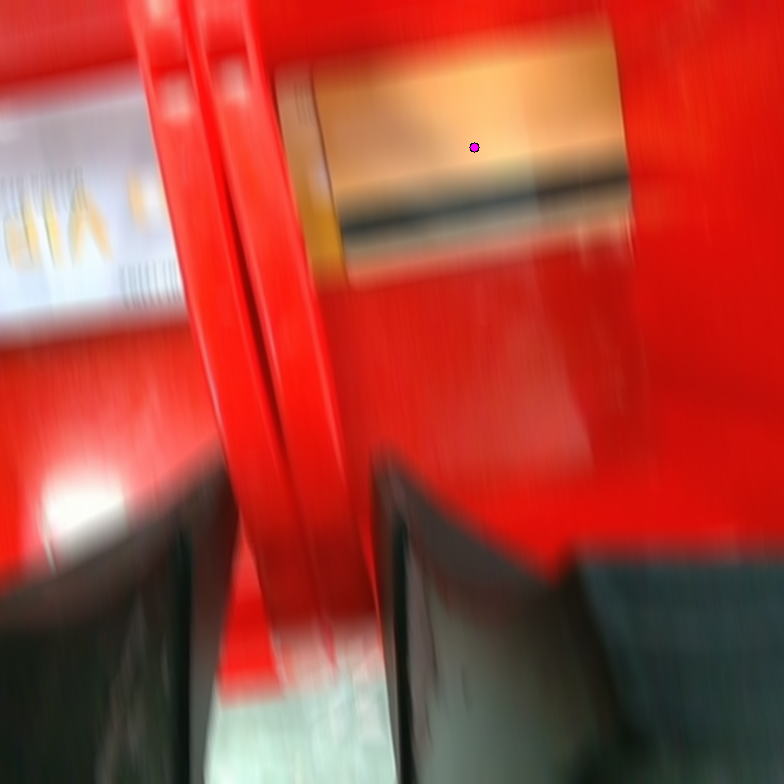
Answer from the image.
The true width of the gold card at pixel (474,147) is 2 inches.
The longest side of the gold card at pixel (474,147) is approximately 3 inches.
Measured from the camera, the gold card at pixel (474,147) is 7 inches away.
